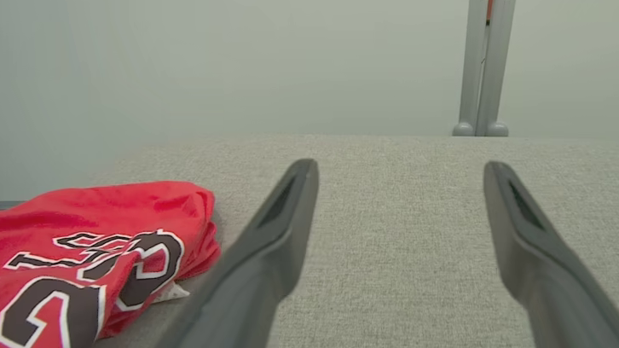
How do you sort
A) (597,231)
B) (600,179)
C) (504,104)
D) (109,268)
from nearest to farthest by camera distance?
1. (109,268)
2. (597,231)
3. (600,179)
4. (504,104)

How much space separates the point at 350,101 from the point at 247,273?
711mm

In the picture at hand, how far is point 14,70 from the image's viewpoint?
2.746 ft

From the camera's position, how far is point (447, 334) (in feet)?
0.743

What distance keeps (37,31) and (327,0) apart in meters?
0.510

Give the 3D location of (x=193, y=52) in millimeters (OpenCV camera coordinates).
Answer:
(-198, -215, 766)

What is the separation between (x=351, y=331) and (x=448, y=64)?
23.03 inches

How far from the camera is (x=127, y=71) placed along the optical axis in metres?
0.805

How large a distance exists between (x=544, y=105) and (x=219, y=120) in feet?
2.019

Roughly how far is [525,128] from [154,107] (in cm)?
70.4

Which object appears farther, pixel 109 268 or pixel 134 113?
pixel 134 113

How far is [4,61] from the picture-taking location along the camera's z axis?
83.1 cm

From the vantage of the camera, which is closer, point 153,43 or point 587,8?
point 587,8

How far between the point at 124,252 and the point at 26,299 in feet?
0.152

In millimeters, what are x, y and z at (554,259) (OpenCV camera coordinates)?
(44, 16, 70)

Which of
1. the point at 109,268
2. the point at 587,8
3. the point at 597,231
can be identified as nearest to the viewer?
the point at 109,268

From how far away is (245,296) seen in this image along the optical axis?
7.5cm

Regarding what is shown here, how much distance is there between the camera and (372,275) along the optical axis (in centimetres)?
27.1

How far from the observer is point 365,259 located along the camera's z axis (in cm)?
28.3

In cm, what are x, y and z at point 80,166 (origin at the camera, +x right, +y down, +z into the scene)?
(-45.6, -1.7, 93.2)

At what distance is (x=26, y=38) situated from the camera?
801mm

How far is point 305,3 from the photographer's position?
2.262 feet

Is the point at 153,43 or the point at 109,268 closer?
the point at 109,268
